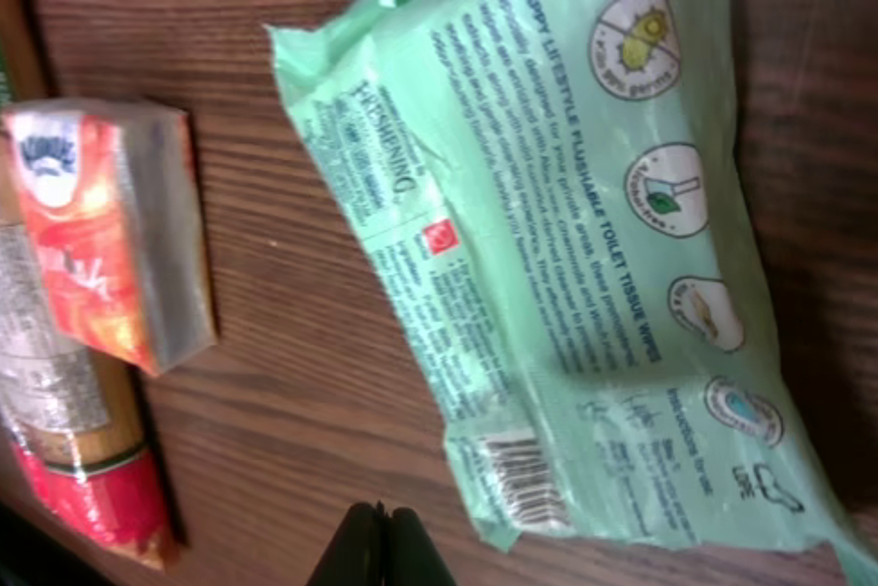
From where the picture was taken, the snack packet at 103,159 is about 145 mm away.
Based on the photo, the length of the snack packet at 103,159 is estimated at 73 mm.
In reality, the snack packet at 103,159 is 48 mm wide.
